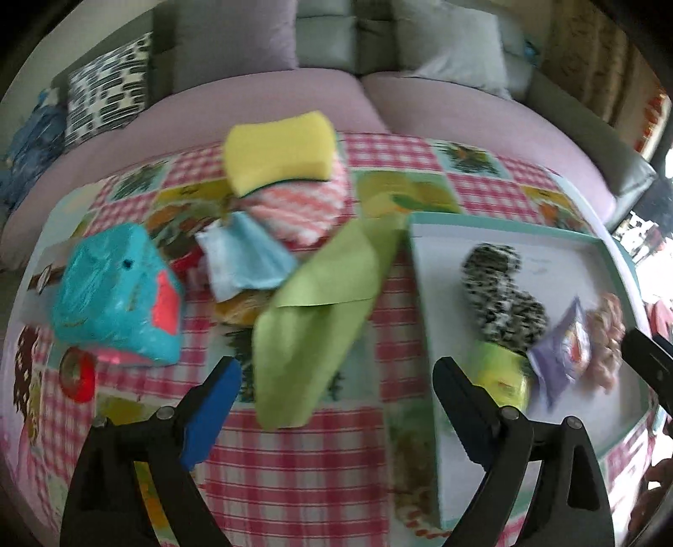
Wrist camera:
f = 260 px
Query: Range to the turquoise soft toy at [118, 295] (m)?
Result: 0.101 m.
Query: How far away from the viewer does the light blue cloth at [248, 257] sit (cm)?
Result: 17.4 cm.
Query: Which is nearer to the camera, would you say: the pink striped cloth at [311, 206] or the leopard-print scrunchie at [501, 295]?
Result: The leopard-print scrunchie.
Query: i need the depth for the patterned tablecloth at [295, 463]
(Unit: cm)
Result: 13.7 cm.
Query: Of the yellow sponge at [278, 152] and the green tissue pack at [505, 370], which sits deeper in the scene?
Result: The yellow sponge.
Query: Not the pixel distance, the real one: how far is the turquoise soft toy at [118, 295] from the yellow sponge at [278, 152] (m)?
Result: 0.160 m.
